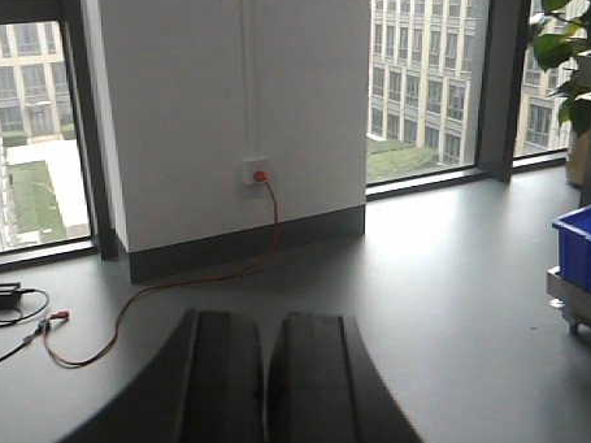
How far away does the grey floor seen at (460, 270) sit from the point where this was shot? 2.19 m, roughly.
Say how far point (173, 73) is from the grey floor seen at (460, 270). They're about 1.13 m apart.
checking depth order, point (69, 209) or point (111, 13) nearer the camera? That's point (111, 13).
Between point (173, 73) and point (472, 243), which is at greater depth? Point (472, 243) is further.
